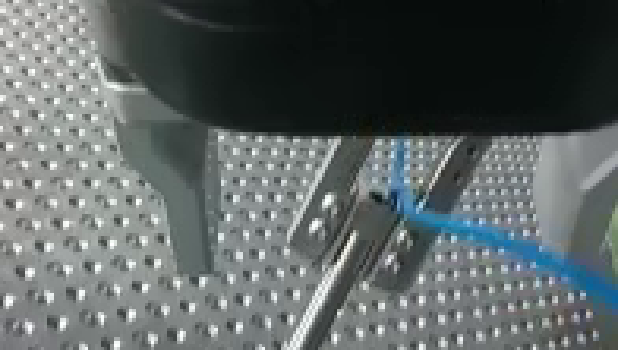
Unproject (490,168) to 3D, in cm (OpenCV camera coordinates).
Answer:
(12.3, -0.4, 64.8)

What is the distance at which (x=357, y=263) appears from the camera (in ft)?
0.75

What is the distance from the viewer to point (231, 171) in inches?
19.21

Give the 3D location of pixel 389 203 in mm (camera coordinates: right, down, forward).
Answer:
(19, 7, 222)

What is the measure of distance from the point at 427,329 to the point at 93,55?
0.25 meters

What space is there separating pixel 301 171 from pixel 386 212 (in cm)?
30.2

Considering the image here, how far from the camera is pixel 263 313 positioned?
1.277 feet

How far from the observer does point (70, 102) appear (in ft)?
1.59

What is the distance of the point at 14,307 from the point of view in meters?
0.33

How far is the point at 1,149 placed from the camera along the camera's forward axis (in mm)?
420

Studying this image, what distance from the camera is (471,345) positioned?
0.43 m

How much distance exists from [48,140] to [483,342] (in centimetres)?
22.2

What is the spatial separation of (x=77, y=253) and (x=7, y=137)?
0.279ft

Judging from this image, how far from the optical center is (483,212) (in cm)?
57.9
